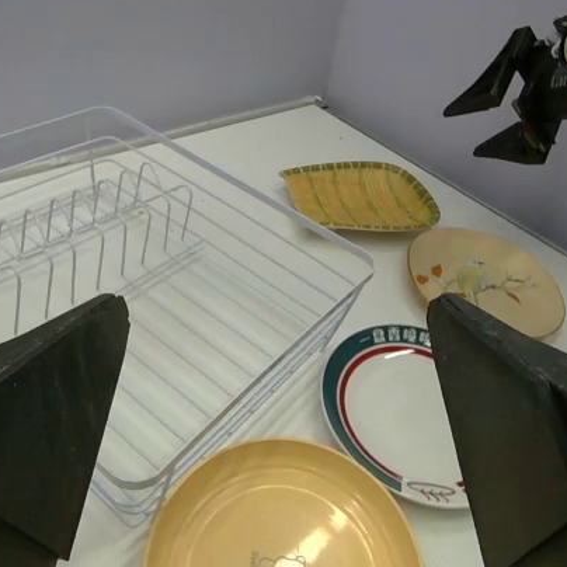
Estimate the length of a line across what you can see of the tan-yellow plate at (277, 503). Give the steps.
Real span ≈ 17.6 cm
Edges: (166, 503), (395, 503)
Span in pixels = 395 - 166 = 229 px
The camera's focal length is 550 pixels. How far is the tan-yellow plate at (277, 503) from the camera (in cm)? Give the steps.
Distance from the camera = focal length · real span / span in pixels = 550 · 17.6 / 229 = 42.3 cm
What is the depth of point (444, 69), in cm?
91.1
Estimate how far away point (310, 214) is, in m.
0.723
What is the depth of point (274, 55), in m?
0.970
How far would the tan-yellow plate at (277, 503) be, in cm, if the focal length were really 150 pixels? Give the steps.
Distance from the camera = focal length · real span / span in pixels = 150 · 17.6 / 229 = 11.5 cm
